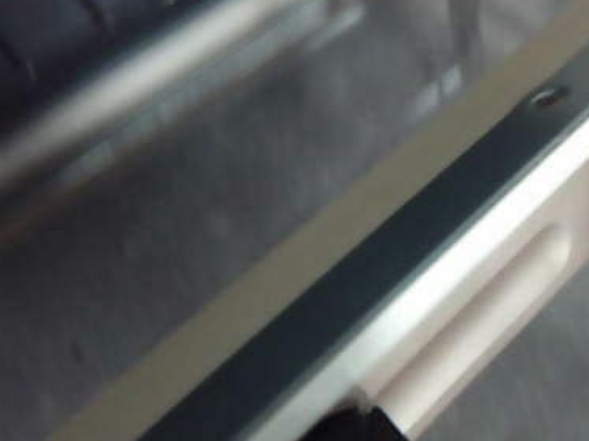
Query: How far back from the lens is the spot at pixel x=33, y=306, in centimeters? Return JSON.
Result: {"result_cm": 25.7}
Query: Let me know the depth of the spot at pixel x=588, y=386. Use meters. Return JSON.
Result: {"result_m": 0.312}
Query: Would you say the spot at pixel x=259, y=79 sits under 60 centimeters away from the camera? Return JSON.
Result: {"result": true}
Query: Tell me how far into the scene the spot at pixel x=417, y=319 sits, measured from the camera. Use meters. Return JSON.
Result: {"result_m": 0.109}
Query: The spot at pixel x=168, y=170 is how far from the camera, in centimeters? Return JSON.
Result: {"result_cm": 27.6}
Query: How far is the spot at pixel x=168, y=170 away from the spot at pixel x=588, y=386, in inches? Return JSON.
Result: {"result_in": 8.1}
